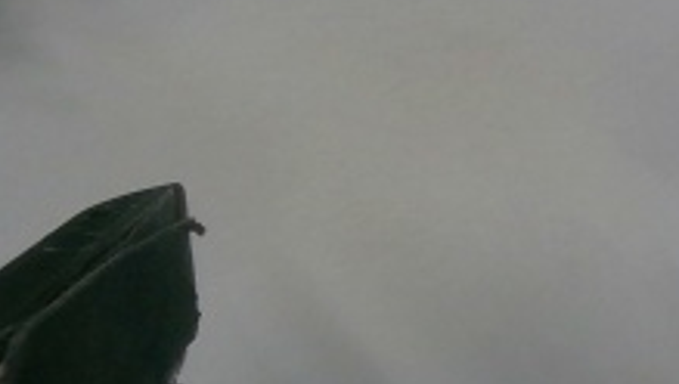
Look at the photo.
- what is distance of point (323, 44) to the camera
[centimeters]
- 25.6 centimeters.
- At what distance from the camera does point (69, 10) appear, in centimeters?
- 29.5 centimeters.
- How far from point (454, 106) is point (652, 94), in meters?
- 0.067 meters.
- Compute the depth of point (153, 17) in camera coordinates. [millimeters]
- 284 millimeters.
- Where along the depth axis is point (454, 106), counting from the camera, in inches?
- 8.7 inches.
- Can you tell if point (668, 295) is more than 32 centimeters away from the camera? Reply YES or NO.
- NO.
